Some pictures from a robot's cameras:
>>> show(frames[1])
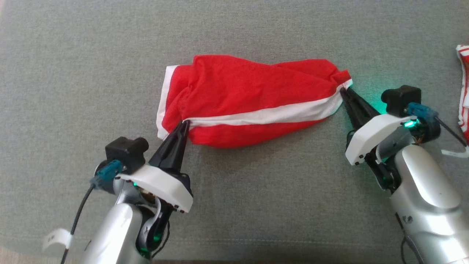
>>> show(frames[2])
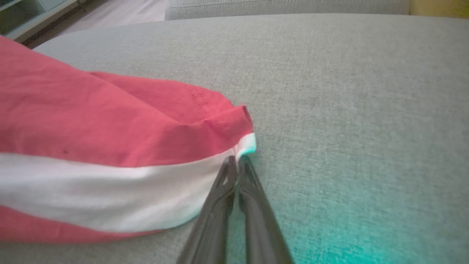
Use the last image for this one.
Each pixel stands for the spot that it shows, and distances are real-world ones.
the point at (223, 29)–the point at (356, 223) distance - 22.8cm
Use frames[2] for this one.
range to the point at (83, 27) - 154.4cm
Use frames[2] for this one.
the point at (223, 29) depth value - 21.1cm
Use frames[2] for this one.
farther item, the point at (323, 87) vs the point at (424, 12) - the point at (424, 12)
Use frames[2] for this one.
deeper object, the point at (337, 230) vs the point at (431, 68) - the point at (431, 68)
